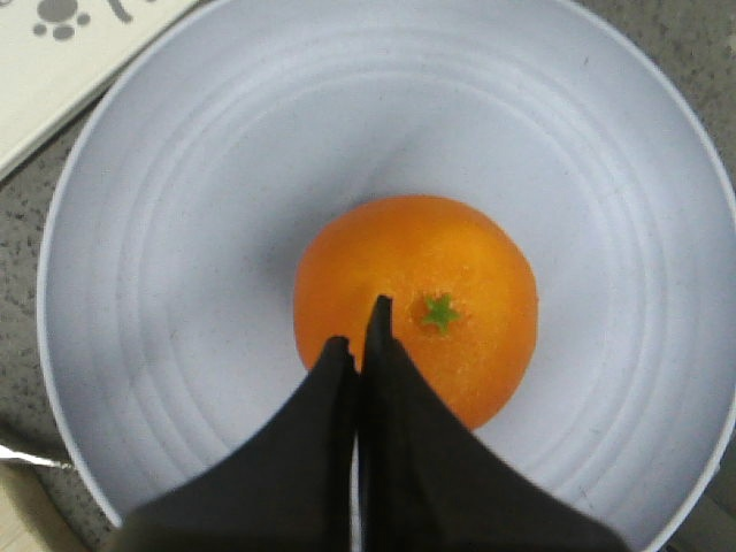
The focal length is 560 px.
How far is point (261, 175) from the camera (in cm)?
21.0
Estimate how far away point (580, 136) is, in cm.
21.0
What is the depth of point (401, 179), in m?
0.212
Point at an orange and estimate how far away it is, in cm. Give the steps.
Pixel: (458, 281)
Endpoints: (304, 254), (535, 341)
Apparent size = sqrt((535 - 304)**2 + (341 - 254)**2) = 247 px
Real size ~ 7.2 cm
Distance = focal length * real size / apparent size = 560 * 7.2 / 247 = 16.3 cm
